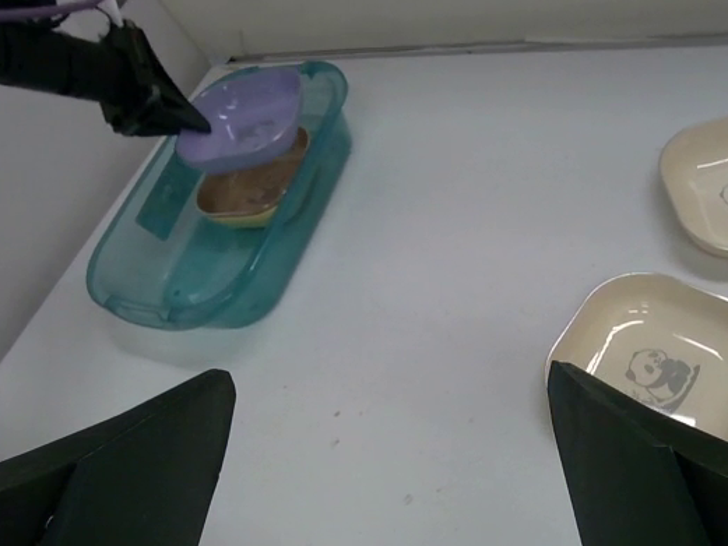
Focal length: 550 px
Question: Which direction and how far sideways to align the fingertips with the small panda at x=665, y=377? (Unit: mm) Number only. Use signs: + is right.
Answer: +205

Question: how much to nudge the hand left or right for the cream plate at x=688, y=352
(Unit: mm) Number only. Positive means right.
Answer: +224

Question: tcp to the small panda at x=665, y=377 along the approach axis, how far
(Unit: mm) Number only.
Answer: 150

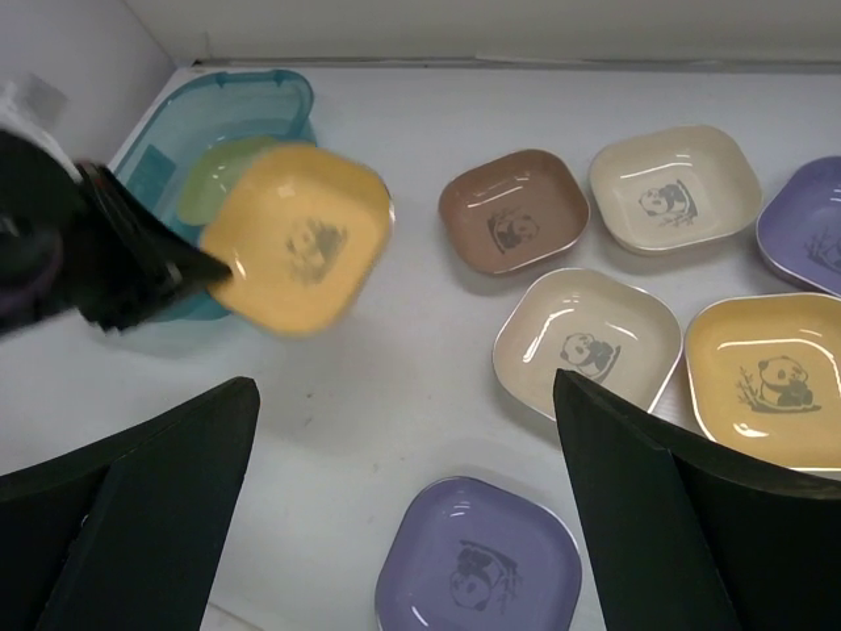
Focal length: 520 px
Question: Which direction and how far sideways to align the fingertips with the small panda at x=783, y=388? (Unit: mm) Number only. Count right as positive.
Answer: +302

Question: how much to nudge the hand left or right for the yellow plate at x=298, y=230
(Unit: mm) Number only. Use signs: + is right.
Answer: -95

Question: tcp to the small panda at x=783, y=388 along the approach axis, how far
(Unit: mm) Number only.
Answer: 145

